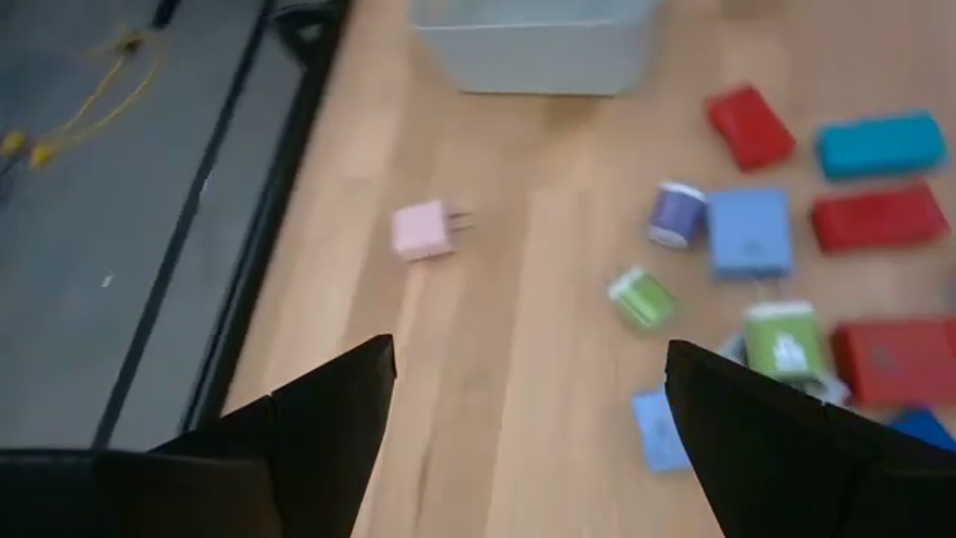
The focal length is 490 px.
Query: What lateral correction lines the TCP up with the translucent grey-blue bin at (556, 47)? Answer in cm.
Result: 4.4 cm to the right.
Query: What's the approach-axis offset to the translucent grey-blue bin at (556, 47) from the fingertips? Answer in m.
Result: 0.304 m.
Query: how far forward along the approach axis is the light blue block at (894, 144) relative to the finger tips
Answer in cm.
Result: 22.4 cm.
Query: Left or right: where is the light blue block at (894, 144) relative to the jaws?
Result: Right.
